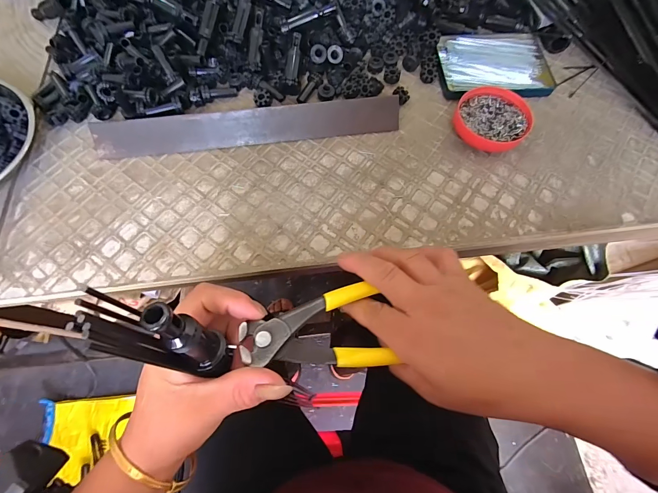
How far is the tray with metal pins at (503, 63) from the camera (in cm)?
39.4
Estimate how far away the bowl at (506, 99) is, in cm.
35.0
